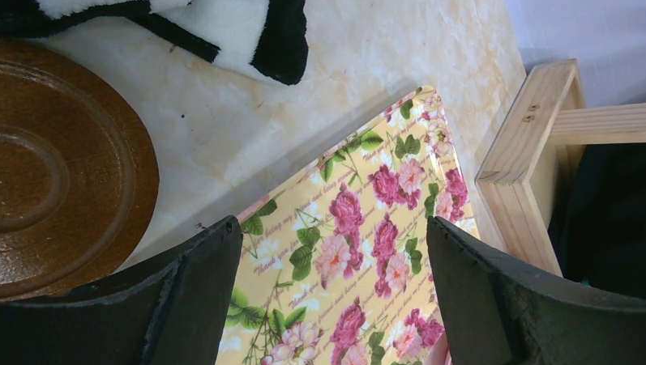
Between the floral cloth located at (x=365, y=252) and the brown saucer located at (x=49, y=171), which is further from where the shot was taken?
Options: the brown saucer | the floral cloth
the floral cloth
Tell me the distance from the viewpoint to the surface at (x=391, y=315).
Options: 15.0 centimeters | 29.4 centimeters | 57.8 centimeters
29.4 centimeters
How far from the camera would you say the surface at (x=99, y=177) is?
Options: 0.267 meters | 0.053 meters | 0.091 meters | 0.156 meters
0.156 meters
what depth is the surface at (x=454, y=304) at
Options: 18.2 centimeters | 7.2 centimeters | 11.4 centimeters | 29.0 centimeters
11.4 centimeters
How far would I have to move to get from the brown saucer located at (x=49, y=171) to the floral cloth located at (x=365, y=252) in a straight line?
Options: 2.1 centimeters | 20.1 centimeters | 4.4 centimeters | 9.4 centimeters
20.1 centimeters
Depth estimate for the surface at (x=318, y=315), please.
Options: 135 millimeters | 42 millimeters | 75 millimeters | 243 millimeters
243 millimeters
